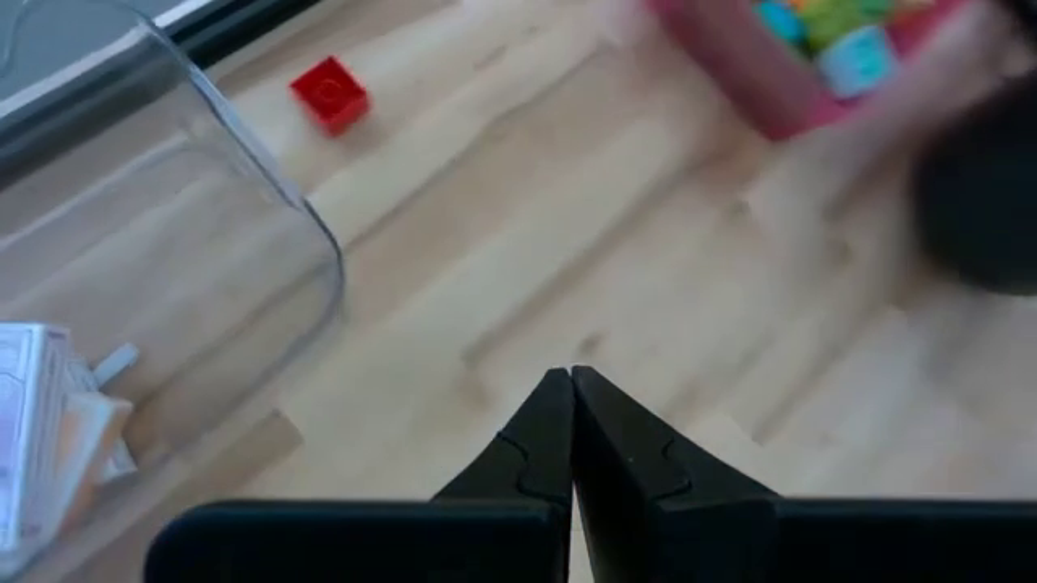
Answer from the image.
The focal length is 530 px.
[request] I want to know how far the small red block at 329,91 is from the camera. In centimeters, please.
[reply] 30.2
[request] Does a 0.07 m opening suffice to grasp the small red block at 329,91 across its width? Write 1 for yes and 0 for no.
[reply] 1
